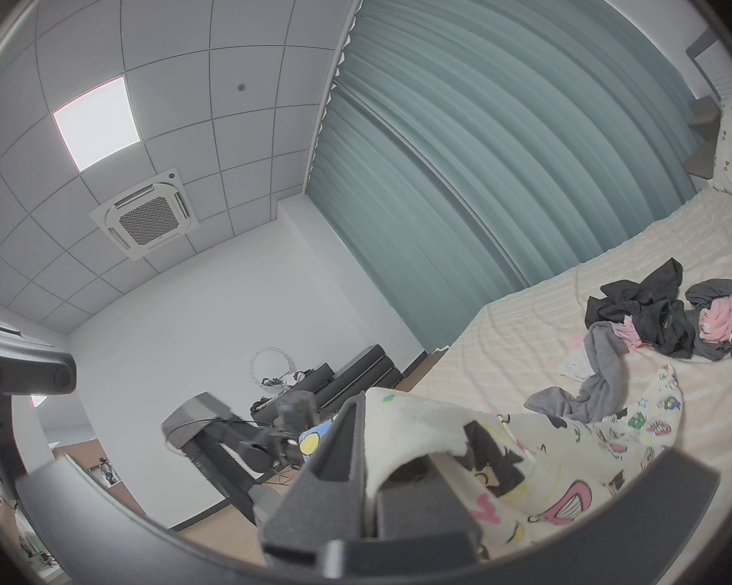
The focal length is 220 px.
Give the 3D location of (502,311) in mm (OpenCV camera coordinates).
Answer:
(840, 124, 1217)

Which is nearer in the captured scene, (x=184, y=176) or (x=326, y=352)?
(x=184, y=176)

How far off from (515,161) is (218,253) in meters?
3.373

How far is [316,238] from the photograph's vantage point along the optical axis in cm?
280.1

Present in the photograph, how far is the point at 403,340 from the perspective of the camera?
8.871 feet

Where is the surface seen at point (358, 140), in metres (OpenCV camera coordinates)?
(-0.064, -1.456, 1.814)

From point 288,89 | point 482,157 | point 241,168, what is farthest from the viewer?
point 241,168

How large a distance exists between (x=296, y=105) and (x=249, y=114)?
494mm

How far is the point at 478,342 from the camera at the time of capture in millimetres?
1107

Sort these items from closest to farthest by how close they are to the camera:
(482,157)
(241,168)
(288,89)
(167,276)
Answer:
(482,157) < (288,89) < (241,168) < (167,276)

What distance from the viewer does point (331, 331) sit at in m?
2.826

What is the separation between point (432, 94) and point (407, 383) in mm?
2687

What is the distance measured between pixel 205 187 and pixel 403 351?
2.933 m

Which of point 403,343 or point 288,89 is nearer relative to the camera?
point 288,89

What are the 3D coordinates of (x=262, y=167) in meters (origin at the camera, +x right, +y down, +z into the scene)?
(-1.181, -1.424, 2.116)

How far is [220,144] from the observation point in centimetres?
150.5

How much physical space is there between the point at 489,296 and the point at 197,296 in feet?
10.678

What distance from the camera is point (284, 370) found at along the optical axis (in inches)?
96.24

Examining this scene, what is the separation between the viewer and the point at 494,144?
1071 millimetres

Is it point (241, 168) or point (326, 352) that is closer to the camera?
point (241, 168)

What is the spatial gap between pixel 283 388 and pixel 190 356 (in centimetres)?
120.5

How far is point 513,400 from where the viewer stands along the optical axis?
0.563 meters

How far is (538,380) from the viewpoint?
0.549m
